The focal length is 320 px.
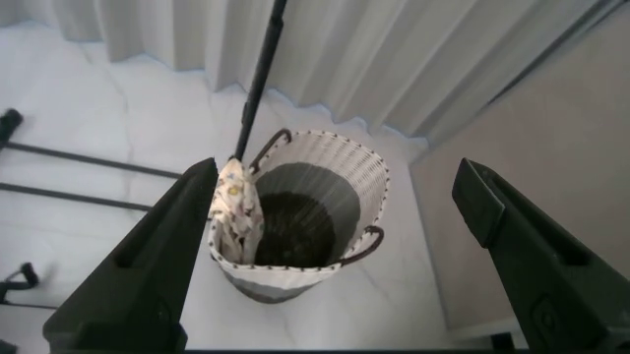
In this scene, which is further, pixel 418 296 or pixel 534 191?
pixel 418 296

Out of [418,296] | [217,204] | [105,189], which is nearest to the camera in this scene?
[217,204]

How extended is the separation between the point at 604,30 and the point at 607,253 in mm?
672

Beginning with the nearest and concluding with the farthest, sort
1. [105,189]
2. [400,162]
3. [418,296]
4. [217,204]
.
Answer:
1. [217,204]
2. [105,189]
3. [418,296]
4. [400,162]

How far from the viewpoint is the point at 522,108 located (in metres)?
1.146

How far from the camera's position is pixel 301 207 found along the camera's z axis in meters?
1.118

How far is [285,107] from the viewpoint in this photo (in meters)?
1.513

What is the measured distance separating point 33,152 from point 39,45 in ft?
1.657

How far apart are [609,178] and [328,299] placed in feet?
2.940

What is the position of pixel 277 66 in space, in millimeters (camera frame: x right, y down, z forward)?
(-153, -470, 1360)

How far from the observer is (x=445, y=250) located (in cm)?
130.0

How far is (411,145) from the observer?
5.531ft

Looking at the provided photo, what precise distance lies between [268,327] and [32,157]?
3.015ft

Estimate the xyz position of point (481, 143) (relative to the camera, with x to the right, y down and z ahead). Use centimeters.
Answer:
(67.6, -13.4, 126.9)

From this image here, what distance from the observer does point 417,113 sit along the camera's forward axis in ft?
5.162

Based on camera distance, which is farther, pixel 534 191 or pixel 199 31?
pixel 199 31

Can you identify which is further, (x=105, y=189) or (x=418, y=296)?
(x=418, y=296)

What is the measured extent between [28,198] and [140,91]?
552mm

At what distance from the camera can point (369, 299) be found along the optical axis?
1150mm

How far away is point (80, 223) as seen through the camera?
0.951 metres

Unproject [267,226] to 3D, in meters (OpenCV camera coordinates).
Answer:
(-0.163, 0.180, 1.140)

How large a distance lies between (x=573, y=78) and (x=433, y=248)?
78.0 centimetres

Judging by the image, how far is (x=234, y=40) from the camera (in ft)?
4.090
